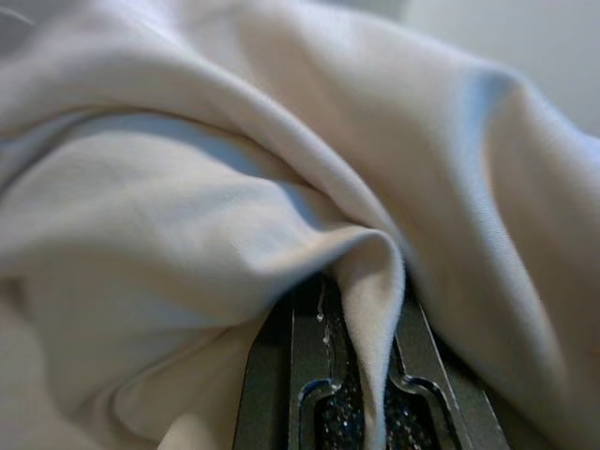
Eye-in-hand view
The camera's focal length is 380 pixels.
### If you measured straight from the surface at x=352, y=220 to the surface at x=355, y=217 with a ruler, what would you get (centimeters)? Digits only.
0.1

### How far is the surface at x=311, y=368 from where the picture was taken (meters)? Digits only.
0.060

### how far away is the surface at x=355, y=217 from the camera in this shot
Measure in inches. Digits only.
2.9

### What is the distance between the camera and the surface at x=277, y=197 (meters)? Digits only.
0.075

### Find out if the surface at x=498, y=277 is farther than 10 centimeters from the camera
Nope

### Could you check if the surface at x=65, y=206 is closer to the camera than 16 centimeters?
Yep

